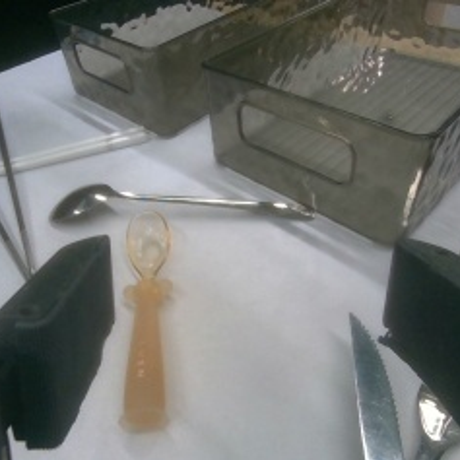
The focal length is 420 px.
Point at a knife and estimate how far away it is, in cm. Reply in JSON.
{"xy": [375, 400], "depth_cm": 17.1}
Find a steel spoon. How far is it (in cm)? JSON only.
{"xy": [86, 198], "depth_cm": 30.5}
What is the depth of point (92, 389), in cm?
20.2
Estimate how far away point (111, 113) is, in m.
0.396
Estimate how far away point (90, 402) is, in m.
0.197
